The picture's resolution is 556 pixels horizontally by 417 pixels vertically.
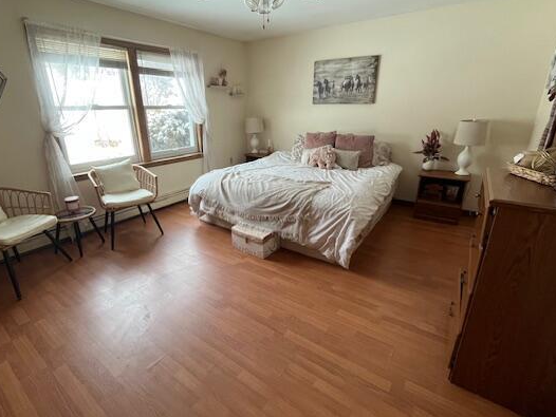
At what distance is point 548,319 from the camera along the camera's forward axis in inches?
47.3

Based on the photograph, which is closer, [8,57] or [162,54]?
[8,57]

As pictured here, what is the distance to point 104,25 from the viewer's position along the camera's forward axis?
8.70 feet

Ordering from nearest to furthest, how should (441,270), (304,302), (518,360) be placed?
(518,360), (304,302), (441,270)

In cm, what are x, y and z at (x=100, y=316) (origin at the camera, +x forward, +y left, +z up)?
(180, 125, -76)

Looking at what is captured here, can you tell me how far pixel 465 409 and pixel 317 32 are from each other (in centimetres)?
435

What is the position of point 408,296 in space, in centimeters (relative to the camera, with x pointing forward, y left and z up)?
(211, -97, -65)

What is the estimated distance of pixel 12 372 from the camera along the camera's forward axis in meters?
1.39

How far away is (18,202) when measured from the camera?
2316 mm

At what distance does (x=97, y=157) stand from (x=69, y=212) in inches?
31.4

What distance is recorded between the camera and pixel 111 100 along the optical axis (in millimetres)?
2963

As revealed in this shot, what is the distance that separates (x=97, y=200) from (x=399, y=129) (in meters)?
3.96

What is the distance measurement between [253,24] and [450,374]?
414 centimetres

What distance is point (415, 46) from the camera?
11.0 feet

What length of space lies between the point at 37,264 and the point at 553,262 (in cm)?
358

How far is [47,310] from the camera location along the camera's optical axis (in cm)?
181

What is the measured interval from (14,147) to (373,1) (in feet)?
12.8

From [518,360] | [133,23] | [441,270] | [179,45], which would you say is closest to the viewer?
[518,360]

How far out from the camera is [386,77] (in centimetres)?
362

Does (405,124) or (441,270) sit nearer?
(441,270)

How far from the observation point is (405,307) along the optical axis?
78.5 inches

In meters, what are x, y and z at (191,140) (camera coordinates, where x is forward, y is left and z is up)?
(4.08, 1.39, 1.09)

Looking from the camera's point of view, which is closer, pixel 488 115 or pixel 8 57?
pixel 8 57
